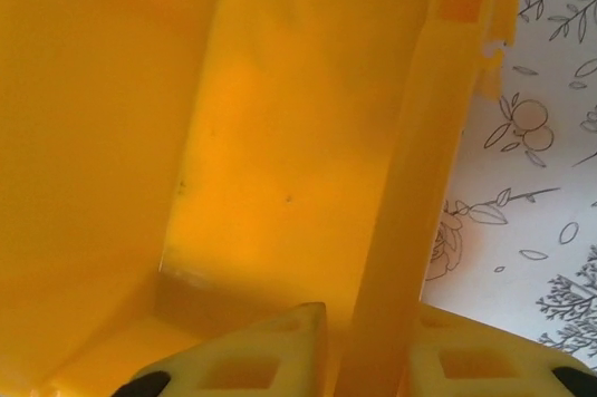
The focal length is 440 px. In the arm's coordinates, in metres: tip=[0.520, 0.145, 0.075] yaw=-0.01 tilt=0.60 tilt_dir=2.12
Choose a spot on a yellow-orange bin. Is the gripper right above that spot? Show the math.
Yellow-orange bin: pixel (240, 71)
Spot straight below the gripper: (413, 271)
Error right in the picture ≈ -0.063 m
Error up in the picture ≈ 0.072 m
Picture right, in the arm's axes = (cos(yaw), sin(yaw)) = (cos(-0.01), sin(-0.01)) = (1.000, -0.010)
Picture up, in the arm's axes = (-sin(yaw), cos(yaw)) = (0.010, 1.000)
Move = error right * picture right + error up * picture up = -0.063 * (1.000, -0.010) + 0.072 * (0.010, 1.000) = (-0.062, 0.073) m
New position = tip + move = (0.520, 0.145) + (-0.062, 0.073) = (0.458, 0.218) m
Length of the move = sqrt((-0.062)^2 + 0.073^2) = 0.096 m
Lined up (within 0.02 m)? 0.096 >= 0.02, so no
